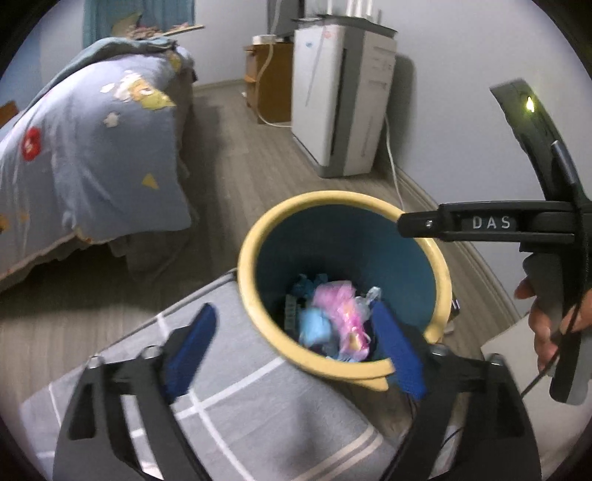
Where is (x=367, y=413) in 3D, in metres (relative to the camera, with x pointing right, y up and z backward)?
(0.136, -0.326, -0.335)

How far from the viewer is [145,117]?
0.264m

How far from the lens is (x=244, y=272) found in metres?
0.231

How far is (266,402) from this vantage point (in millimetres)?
176

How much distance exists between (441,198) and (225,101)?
5.870ft

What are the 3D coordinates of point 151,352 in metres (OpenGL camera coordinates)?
(-0.053, -0.040, -0.064)

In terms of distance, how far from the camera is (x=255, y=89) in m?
1.039

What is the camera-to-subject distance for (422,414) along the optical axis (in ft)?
0.141

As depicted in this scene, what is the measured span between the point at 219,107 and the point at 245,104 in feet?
0.654

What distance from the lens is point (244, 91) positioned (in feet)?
6.142

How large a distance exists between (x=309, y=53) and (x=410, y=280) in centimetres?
77.8

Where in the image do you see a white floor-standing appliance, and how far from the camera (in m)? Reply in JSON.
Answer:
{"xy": [340, 103], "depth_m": 0.603}

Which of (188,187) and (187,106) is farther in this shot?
(187,106)

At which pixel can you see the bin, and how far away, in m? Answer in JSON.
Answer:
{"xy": [255, 295], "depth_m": 0.216}

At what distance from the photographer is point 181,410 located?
16.1 centimetres

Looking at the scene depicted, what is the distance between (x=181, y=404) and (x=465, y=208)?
0.914ft

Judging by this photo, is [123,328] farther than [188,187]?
No

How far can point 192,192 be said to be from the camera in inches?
29.01
